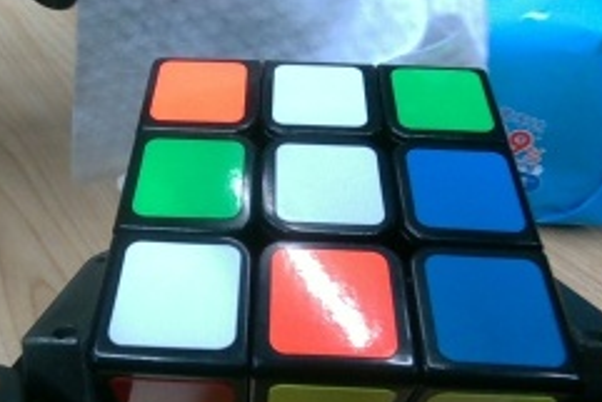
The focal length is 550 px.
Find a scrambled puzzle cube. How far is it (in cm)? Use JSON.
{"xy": [320, 260], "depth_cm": 6.1}
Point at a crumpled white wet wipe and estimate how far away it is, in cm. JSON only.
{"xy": [243, 21], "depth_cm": 10.2}
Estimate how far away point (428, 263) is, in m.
0.06
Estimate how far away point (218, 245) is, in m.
0.06
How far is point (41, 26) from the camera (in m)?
0.26
